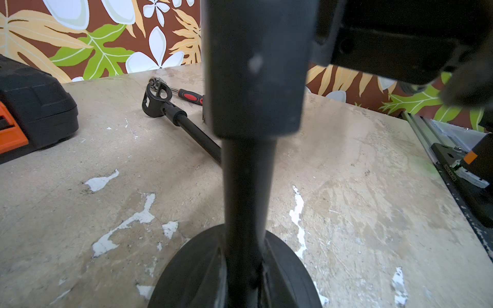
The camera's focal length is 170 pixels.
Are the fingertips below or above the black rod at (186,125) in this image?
Below.

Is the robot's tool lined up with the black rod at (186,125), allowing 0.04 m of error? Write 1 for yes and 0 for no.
0

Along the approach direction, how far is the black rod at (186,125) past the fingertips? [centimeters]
Approximately 17.5 cm.

